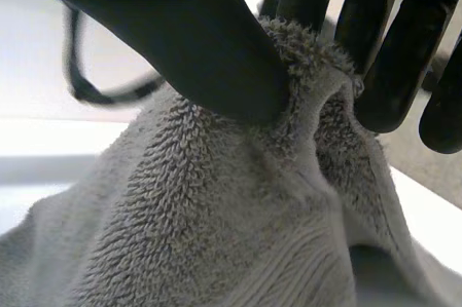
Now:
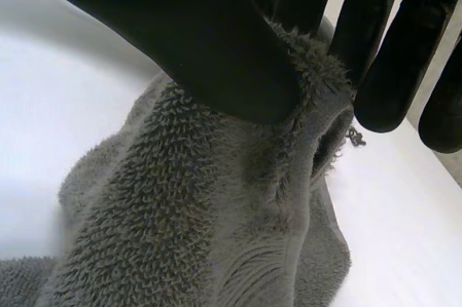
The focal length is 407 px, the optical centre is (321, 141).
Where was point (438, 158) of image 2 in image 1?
[410, 177]
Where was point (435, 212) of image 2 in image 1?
[428, 236]
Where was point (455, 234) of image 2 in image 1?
[455, 251]
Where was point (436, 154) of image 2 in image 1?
[407, 174]
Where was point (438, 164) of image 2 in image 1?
[413, 183]
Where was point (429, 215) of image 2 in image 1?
[423, 243]
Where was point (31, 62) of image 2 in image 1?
out of view
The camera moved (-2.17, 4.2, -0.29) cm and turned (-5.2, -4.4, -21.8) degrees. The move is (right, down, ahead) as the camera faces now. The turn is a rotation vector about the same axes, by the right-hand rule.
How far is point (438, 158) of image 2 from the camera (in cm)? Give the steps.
Same point in image 1: (410, 177)
Lens distortion: small
Without the rotation = (410, 177) rotated by (5.2, 4.4, 21.8) degrees = (429, 178)
Parallax in y = 178 - 158 = 20 px
Pixels from centre = 178 - 141 = 37 px
Depth = (focal length * move down - pixels from centre * move ahead) / parallax = (407 * 4.2 - 37 * (-0.29)) / 20 = (1709.4 - (-10.73)) / 20 = 1720.13 / 20 = 86.0 cm
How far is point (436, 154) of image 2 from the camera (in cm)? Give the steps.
Same point in image 1: (407, 174)
Lens distortion: small
Without the rotation = (407, 174) rotated by (5.2, 4.4, 21.8) degrees = (427, 174)
Parallax in y = 174 - 154 = 20 px
Pixels from centre = 174 - 141 = 33 px
Depth = (focal length * move down - pixels from centre * move ahead) / parallax = (407 * 4.2 - 33 * (-0.29)) / 20 = (1709.4 - (-9.57)) / 20 = 1718.97 / 20 = 85.9 cm
